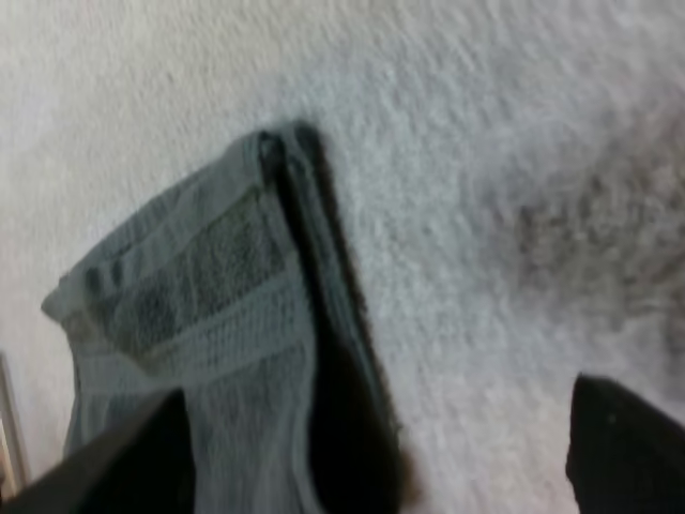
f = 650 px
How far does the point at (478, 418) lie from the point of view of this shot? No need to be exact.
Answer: About 18 cm.
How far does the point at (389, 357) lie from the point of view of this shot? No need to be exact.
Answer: About 20 cm.
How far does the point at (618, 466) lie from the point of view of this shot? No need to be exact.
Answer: About 9 cm.
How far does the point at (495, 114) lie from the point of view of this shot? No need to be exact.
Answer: About 16 cm.
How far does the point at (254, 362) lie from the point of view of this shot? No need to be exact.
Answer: About 24 cm.
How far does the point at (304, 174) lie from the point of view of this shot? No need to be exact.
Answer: About 21 cm.
